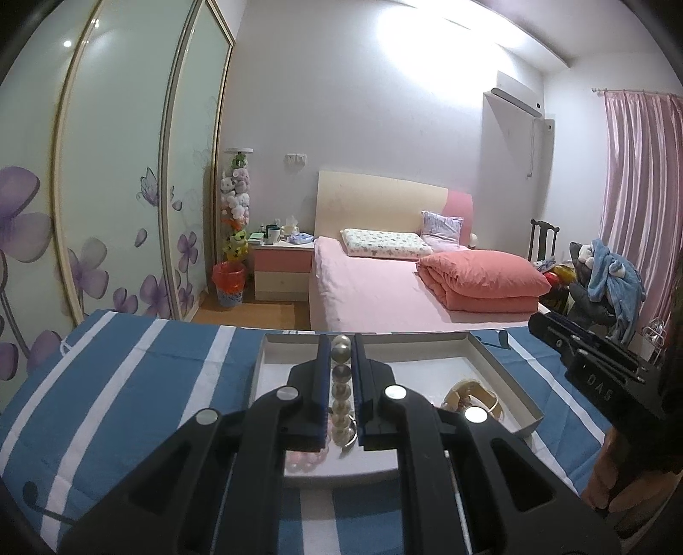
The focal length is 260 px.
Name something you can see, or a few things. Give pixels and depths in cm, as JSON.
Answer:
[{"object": "pink bed", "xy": [376, 294], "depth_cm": 132.3}, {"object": "white floor", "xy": [425, 374], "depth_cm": 34.0}]

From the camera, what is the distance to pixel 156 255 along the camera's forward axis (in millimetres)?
1164

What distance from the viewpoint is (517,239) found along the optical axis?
8.300 feet

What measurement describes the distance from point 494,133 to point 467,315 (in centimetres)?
213.6

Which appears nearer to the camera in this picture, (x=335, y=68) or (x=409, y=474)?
(x=409, y=474)

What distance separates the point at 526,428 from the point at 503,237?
286.2 cm

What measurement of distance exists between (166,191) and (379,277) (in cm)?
132.3

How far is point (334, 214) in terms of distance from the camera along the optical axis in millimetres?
2124

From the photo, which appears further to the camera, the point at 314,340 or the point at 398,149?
the point at 398,149

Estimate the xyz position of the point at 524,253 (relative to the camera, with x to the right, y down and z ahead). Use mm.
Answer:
(2227, -310, 2610)

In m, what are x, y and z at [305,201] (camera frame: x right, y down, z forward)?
(-0.300, -0.649, 2.120)

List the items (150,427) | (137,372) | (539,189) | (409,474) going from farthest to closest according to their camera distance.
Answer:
(539,189), (137,372), (150,427), (409,474)

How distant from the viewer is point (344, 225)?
2161 millimetres

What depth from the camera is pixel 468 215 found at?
89.05 inches

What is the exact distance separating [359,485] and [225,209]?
2.06 m

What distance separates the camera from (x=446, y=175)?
2.19m

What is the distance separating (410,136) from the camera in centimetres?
202.6

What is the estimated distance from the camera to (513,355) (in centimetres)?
38.8
